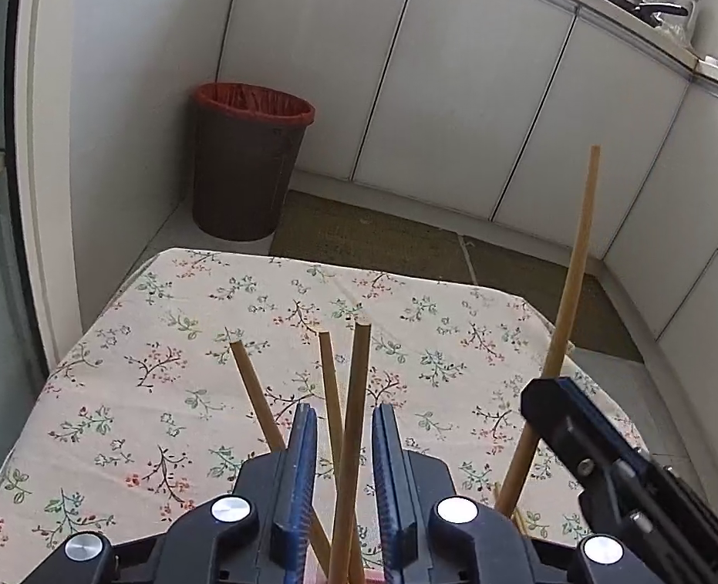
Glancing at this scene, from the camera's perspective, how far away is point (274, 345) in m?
0.44

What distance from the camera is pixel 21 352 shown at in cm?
32.5

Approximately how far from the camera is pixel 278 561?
0.07 m

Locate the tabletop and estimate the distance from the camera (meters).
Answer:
(163, 401), 0.354 meters

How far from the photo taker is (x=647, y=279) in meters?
1.12

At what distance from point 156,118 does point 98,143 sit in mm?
229

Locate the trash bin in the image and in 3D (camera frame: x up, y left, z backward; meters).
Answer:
(251,158), at (0.269, 0.214, -0.915)

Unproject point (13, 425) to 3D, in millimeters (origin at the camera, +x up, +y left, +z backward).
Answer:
(-112, 293, -315)

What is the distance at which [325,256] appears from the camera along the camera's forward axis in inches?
42.27

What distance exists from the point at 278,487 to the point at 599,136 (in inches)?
51.48

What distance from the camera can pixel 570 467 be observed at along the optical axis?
13.7 centimetres

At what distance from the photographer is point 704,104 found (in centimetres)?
94.0

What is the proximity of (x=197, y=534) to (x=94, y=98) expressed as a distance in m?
0.62

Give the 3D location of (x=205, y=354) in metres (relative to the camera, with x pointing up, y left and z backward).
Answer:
(-0.055, 0.137, -0.407)

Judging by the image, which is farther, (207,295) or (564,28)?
(564,28)

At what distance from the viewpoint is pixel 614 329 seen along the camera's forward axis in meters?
1.19

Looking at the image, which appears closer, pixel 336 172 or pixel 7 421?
pixel 7 421

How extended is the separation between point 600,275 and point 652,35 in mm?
750

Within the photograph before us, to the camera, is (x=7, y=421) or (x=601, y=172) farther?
(x=601, y=172)
